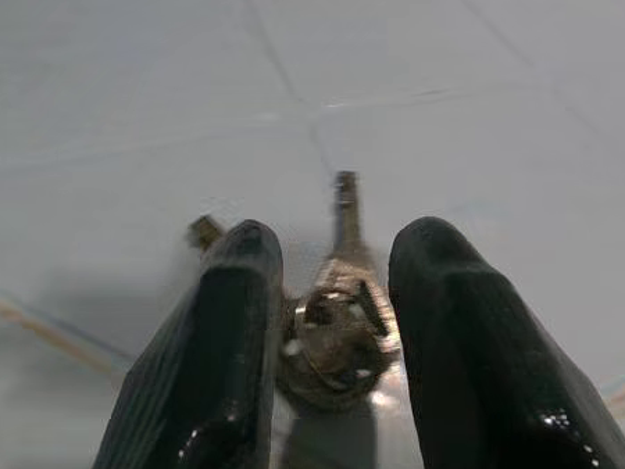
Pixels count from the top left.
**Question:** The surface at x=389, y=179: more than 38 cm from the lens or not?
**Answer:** no

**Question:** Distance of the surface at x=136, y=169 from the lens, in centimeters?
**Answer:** approx. 14.8 cm

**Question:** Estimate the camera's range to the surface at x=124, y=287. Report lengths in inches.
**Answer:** approx. 4.8 in

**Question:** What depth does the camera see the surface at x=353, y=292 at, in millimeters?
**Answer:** approx. 124 mm

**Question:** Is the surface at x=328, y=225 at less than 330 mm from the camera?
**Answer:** yes

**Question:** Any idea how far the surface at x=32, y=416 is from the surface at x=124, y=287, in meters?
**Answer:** approx. 0.032 m

